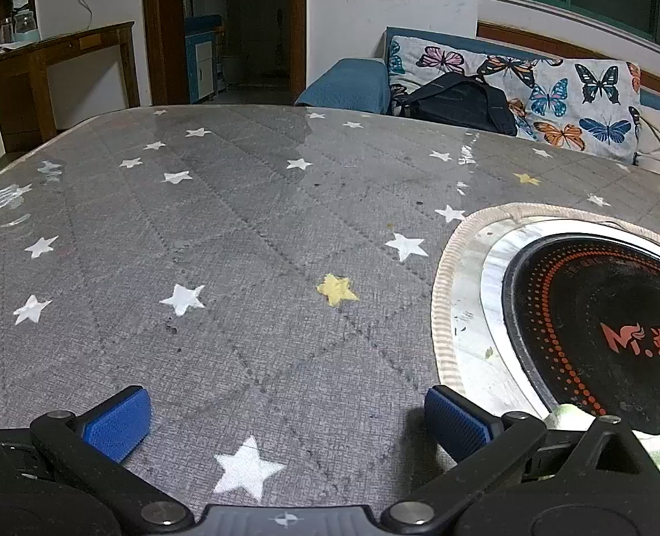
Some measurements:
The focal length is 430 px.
est. distance point x=320, y=364 to point x=583, y=290 (inches): 7.1
farther-by point x=320, y=364 vs point x=604, y=533 (inches): 5.1
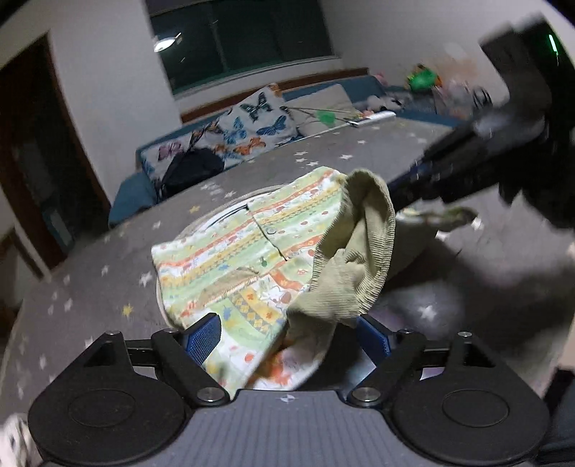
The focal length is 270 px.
est. distance point x=214, y=99 to point x=85, y=224 (inches): 95.7
farther-by point x=270, y=29 vs point x=448, y=239 (inches): 75.1
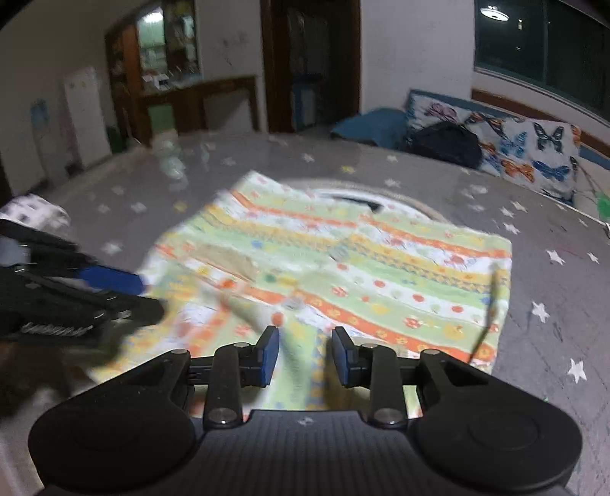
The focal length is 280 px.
est. distance point x=243, y=268 to point x=487, y=206 (inches): 13.2
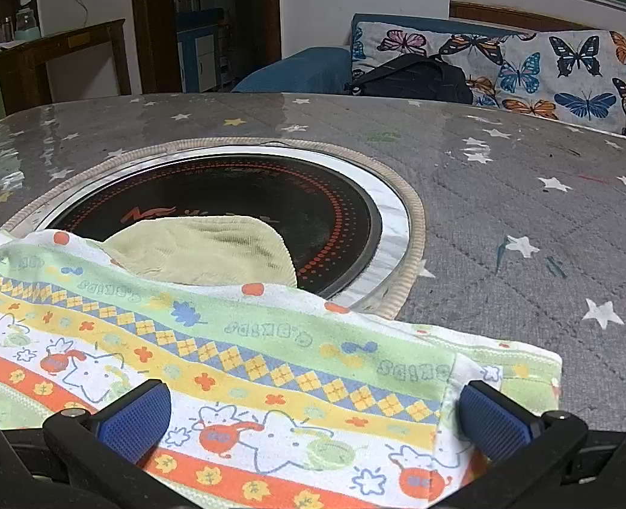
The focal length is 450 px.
est. distance point x=11, y=215 to point x=364, y=20 (inches): 69.9
